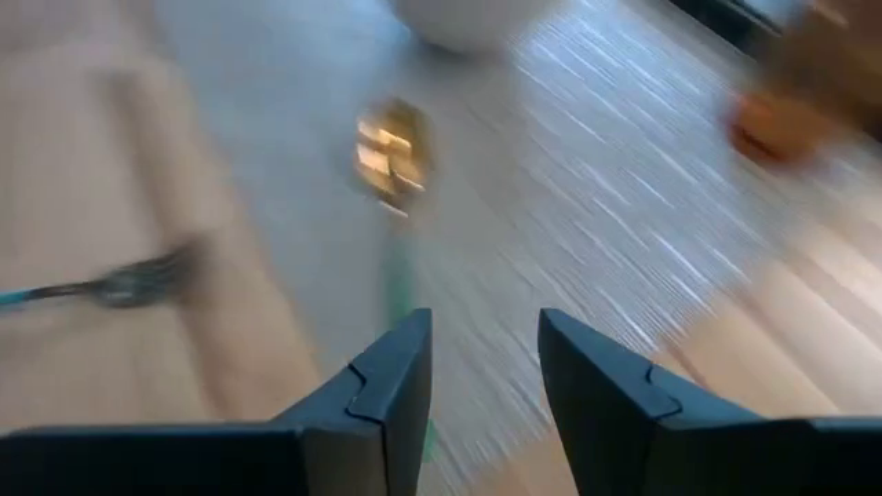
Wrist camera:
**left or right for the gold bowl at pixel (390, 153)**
From what I can see, left.

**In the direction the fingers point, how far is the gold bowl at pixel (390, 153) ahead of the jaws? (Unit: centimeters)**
I'd say 15.4 cm.

